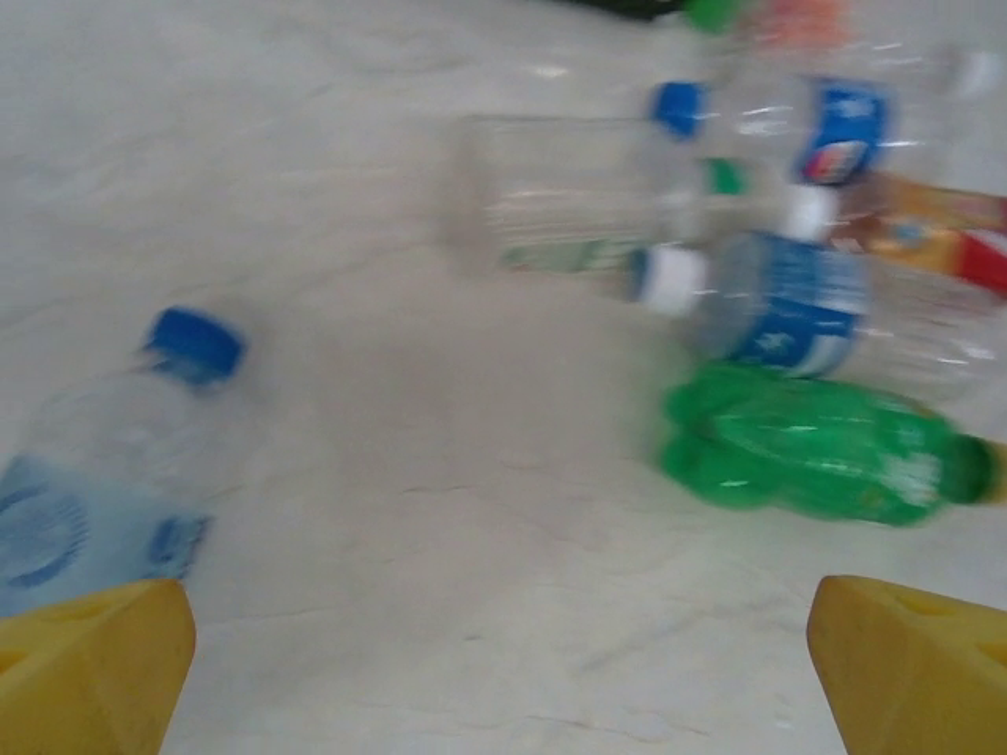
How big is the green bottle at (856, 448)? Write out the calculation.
Real size ≈ 14.6 cm
Opposite edges: (669, 427), (996, 464)
Apparent size = √((996 − 669)² + (464 − 427)²) = 329 px
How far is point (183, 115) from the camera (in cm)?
29.1
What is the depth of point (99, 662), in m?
0.07
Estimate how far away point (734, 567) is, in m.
0.27
